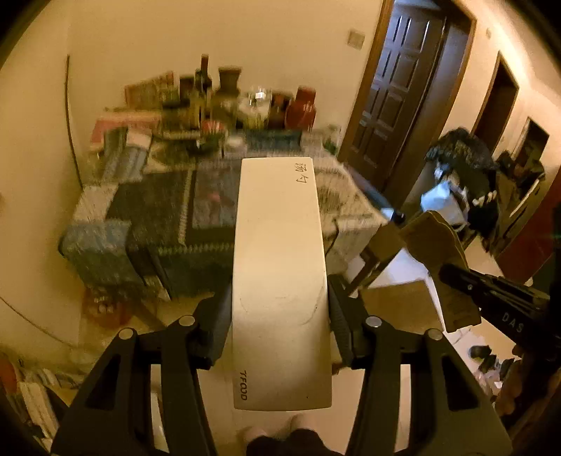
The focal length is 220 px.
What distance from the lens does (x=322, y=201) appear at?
0.490 m

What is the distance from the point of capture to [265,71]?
754mm

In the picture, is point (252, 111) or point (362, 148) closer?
point (252, 111)

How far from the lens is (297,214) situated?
4.53 inches

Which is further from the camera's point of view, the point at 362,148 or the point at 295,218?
the point at 362,148

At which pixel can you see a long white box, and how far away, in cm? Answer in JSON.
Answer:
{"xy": [279, 281], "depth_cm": 9.8}

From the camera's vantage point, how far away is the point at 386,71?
1.356 metres

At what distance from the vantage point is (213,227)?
0.388m

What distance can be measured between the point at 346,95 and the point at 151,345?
118.0 centimetres

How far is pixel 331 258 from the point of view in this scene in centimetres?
51.6

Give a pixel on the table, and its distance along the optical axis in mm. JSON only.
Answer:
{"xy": [168, 210], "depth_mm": 394}

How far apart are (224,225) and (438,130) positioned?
166.5 centimetres

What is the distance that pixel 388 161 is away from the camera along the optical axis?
1705mm

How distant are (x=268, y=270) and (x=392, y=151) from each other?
6.387 feet

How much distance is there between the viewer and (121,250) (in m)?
0.314

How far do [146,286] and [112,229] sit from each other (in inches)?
5.95

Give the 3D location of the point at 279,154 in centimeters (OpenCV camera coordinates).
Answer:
(-0.2, -21.4, 62.3)

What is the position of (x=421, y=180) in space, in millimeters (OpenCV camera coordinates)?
(1153, -373, 1468)

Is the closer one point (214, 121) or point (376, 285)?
point (214, 121)
